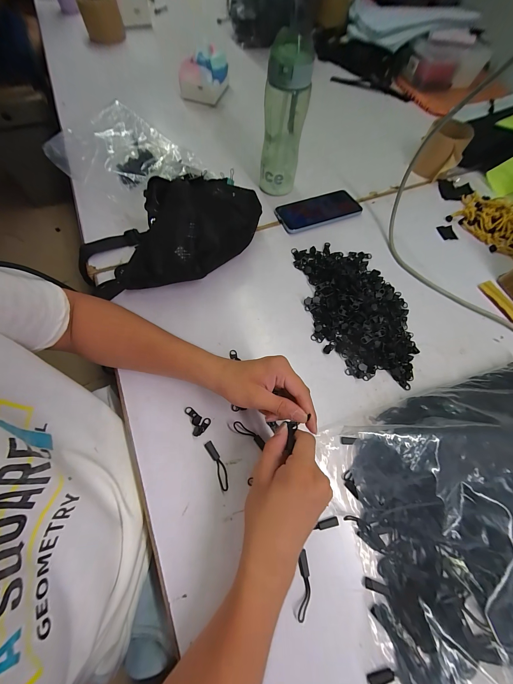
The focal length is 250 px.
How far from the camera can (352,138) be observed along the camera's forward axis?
2.249 ft

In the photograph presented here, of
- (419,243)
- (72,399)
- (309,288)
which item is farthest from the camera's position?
(419,243)

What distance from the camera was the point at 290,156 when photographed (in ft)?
1.494

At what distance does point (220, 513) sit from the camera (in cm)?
29.0

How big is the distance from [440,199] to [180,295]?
1.860 feet

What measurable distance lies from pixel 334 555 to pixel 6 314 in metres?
0.411

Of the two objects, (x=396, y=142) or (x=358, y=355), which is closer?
(x=358, y=355)

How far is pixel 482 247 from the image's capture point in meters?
0.479

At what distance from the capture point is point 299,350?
38.2cm

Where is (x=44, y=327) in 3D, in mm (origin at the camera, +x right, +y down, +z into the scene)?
(-221, -15, 259)

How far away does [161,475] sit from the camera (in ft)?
0.986

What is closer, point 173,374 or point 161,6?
point 173,374

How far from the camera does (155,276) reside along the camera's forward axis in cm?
35.8

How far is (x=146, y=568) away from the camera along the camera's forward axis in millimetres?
309

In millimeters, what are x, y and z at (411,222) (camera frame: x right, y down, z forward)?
(303, -233, 484)

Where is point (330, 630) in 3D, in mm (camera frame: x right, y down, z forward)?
(77, 300, 258)

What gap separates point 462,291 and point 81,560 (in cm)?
65.3

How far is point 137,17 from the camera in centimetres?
70.8

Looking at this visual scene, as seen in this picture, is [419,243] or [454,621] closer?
[454,621]

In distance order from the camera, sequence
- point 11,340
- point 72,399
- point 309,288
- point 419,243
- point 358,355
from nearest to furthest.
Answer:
point 11,340, point 72,399, point 358,355, point 309,288, point 419,243

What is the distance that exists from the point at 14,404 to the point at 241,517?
0.856ft

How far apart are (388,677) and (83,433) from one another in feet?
1.326

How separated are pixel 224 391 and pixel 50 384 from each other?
188 millimetres
